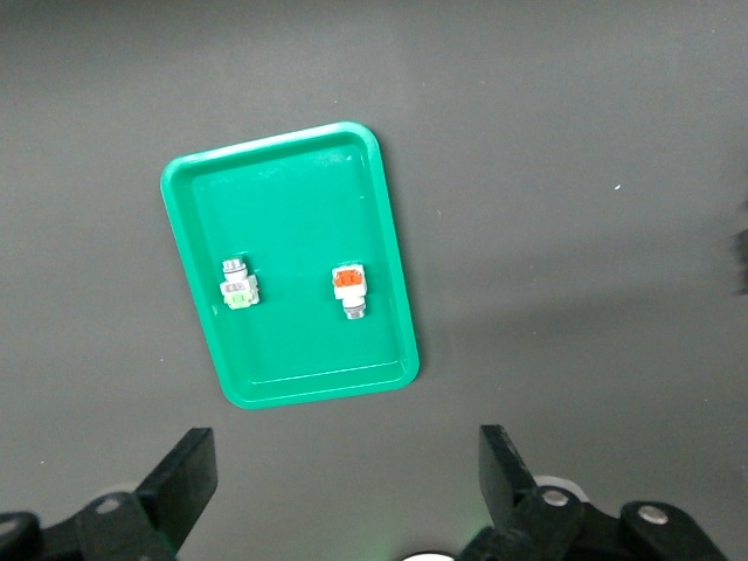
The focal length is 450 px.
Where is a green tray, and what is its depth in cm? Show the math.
Position in the image: (295, 203)
Opposite edges: (264, 139), (316, 400)
Span in the image = sqrt((316 - 264)**2 + (400 - 139)**2) = 266 px
Physical span ~ 33.2 cm
Depth = focal length * physical span / span in the image = 450 * 33.2 / 266 = 56.2 cm
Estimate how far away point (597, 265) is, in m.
0.548
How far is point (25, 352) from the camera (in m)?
0.636
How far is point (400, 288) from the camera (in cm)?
54.4
